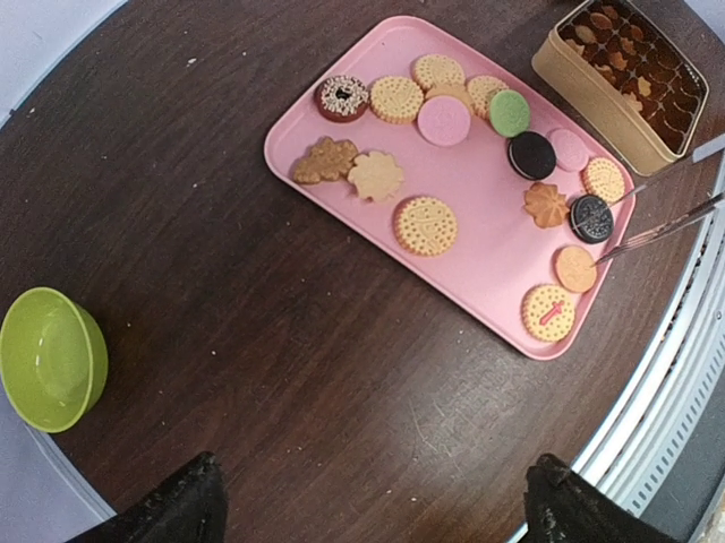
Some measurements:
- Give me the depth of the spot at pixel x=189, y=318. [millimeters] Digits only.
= 279
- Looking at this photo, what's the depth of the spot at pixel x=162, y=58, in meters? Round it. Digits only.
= 0.31
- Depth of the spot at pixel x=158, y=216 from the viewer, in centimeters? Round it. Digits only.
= 29
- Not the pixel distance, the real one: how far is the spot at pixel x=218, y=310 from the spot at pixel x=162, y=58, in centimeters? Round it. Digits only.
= 27
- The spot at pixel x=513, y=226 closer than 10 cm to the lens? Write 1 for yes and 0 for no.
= 0
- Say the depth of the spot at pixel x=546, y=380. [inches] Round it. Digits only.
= 12
